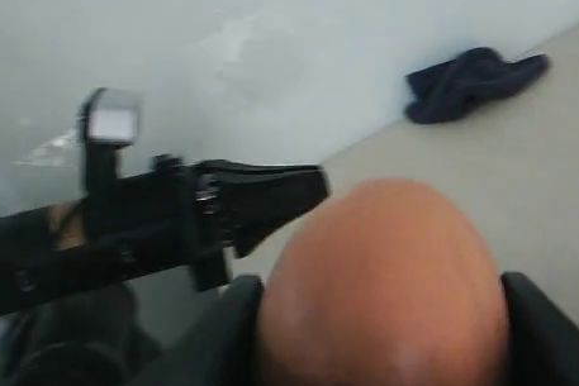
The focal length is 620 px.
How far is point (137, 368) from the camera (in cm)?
39.7
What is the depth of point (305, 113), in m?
0.876
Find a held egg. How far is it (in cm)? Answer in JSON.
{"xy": [383, 356], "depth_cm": 8.5}
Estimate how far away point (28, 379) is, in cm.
35.4
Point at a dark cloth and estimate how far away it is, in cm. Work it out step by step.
Pixel: (474, 84)
Endpoints: (405, 108), (537, 54)
Apparent size = sqrt((537 - 405)^2 + (108 - 54)^2) = 143 px
Real size: about 21.1 cm
Depth = focal length * real size / apparent size = 620 * 21.1 / 143 = 91.5 cm
